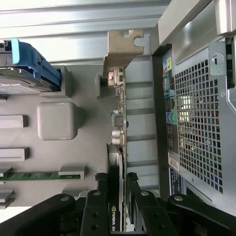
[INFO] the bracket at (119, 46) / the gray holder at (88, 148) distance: 7.7 inches
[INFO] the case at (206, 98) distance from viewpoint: 6.8 inches
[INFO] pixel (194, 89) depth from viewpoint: 7.7 inches
